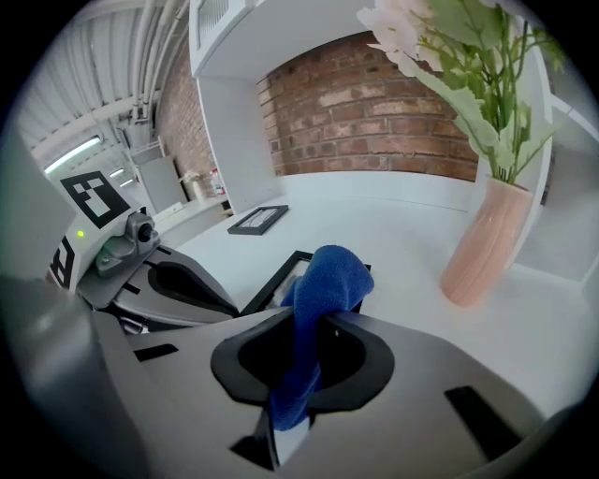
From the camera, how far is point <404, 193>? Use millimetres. approx. 337 mm
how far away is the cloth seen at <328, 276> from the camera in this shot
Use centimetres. approx. 9.9 cm
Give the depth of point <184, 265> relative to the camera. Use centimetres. approx. 11.8 cm
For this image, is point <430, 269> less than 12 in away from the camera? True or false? true
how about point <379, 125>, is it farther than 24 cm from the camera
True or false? true
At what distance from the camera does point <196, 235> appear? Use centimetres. approx. 81.1 cm
